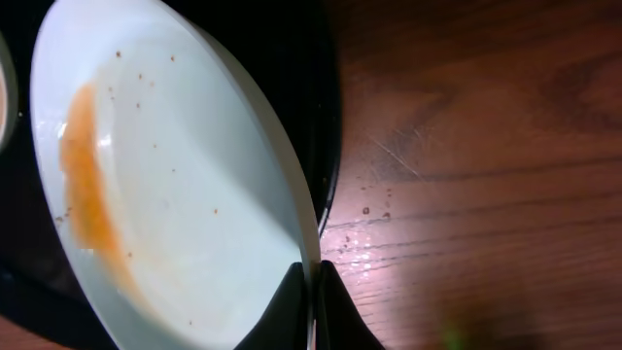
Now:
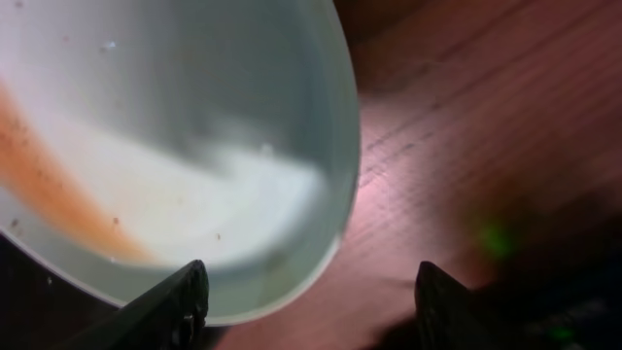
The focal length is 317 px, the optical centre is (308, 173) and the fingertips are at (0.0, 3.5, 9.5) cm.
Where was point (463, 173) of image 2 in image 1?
[453, 287]
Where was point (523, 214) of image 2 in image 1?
[482, 332]
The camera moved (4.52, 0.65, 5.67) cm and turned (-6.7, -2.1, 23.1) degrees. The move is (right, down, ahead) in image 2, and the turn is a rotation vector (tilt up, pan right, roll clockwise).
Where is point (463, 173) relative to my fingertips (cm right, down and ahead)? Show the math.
Same point in image 1: (453, 287)
Lens distortion: small, but the point shifts too little to triangulate reliably
Depth ≈ 14.6 cm
Right of the camera = (x - centre x) · depth / focal length = (463 - 308) · 14.6 / 317 = 7.1 cm
Down from the camera = (y - centre y) · depth / focal length = (173 - 173) · 14.6 / 317 = 0.0 cm
Offset = (right, down, depth) - fingertips = (7.1, 0.0, 14.6) - (0.0, 3.5, 9.5) = (7.1, -3.5, 5.1) cm
If I closed now, would that point be between the fingertips? no
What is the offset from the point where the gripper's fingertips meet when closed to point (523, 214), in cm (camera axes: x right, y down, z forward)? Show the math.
Same point in image 1: (482, 332)
Lens distortion: small
With the camera's turn undone = (482, 332) rotated by (6.7, 2.1, -23.1) degrees = (531, 212)
Parallax in x = 531 - 523 = 8 px, too small to triangulate
Depth ≈ 15.4 cm
Right of the camera ≈ 10.6 cm
Down from the camera ≈ 2.0 cm
Offset = (right, down, depth) - fingertips = (10.6, 2.0, 15.4) - (0.0, 3.5, 9.5) = (10.6, -1.5, 5.9) cm
If I closed now, would that point be between the fingertips? no
